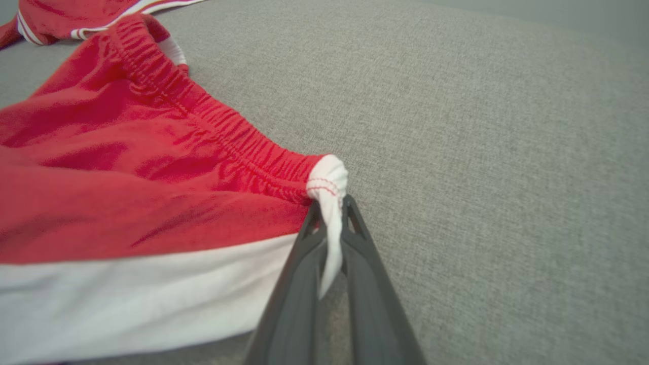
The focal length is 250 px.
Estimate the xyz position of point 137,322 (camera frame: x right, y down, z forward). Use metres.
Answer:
(-0.066, 0.050, 0.086)

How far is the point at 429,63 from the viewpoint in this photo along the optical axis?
0.168m

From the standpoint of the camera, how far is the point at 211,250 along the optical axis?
97 millimetres

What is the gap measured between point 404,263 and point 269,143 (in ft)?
0.272

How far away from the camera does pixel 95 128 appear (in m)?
0.122

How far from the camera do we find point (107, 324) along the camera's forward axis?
85 millimetres

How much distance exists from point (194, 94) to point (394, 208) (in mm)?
121

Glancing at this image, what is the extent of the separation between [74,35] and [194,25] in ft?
0.378

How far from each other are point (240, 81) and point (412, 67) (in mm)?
114

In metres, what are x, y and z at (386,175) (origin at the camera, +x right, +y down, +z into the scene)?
(0.029, -0.003, 0.117)

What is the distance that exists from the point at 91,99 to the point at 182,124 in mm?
44

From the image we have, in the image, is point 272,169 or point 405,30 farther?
point 405,30

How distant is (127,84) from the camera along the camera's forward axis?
4.97 inches

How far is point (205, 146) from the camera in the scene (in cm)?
12.4

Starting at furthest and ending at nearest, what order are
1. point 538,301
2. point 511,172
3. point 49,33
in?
point 49,33, point 511,172, point 538,301

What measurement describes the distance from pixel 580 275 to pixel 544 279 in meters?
0.015

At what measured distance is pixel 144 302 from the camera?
0.290 feet

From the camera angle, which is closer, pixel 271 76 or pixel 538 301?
pixel 538 301

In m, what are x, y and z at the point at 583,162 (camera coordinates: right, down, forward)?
(0.126, -0.009, 0.117)

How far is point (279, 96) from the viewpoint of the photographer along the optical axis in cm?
15.3

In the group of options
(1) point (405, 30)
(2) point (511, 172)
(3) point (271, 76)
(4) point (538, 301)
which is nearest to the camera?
(4) point (538, 301)

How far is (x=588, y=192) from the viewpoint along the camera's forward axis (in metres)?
0.108

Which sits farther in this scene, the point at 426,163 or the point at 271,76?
the point at 271,76
